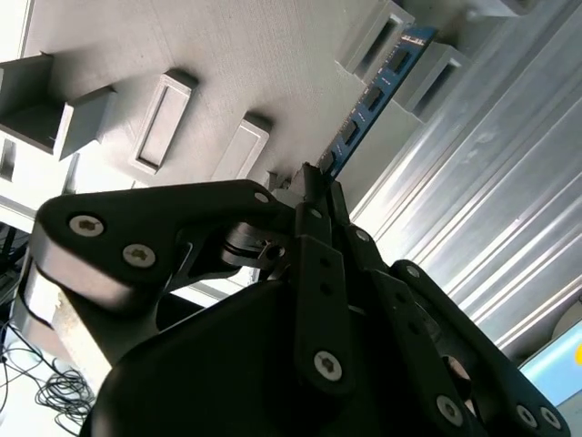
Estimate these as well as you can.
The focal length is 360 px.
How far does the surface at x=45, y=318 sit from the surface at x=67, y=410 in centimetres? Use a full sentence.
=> The Euclidean distance from the surface at x=67, y=410 to the surface at x=45, y=318 measures 194.7 cm.
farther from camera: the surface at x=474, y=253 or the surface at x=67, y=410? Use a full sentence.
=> Of the surface at x=474, y=253 and the surface at x=67, y=410, the more remote from the camera is the surface at x=67, y=410.
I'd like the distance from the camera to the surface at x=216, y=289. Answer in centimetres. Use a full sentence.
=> The camera sees the surface at x=216, y=289 at a depth of 28.4 cm.
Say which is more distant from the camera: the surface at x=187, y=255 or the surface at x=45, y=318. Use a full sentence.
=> Of the surface at x=187, y=255 and the surface at x=45, y=318, the more distant from the viewpoint is the surface at x=187, y=255.
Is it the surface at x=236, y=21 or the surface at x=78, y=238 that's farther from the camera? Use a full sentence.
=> Of the surface at x=236, y=21 and the surface at x=78, y=238, the one farther from the camera is the surface at x=236, y=21.
